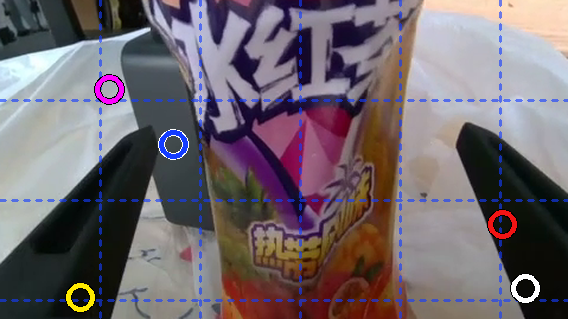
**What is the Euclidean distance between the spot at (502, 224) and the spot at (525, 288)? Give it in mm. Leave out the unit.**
17

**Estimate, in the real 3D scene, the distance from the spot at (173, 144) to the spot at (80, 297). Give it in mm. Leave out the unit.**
89

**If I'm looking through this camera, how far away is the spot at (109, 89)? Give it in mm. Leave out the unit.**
221

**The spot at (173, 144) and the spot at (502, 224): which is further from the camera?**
spot at (173, 144)

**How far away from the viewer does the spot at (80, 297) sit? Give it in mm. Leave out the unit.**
73

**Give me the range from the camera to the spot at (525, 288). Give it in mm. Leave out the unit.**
90

